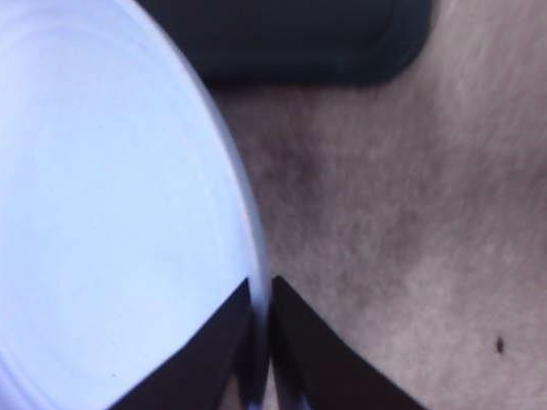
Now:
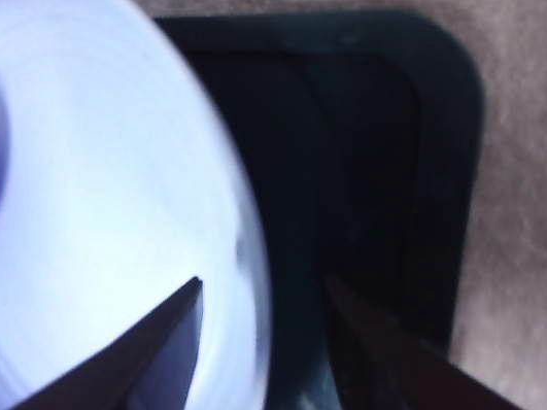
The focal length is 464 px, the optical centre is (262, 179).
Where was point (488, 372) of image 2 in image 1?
out of view
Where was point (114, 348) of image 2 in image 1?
on the gripper
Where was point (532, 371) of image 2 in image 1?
out of view
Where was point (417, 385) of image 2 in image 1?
on the gripper
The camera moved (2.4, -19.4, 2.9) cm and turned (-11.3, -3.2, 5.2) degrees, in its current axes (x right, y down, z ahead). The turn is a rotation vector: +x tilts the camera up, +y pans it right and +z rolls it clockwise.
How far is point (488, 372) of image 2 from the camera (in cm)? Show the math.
In image 1: out of view, so can't triangulate
Depth by eye ≈ 11.5 cm
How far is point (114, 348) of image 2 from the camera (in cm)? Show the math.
In image 1: it moves with the camera, so can't triangulate
Depth by eye ≈ 8.4 cm
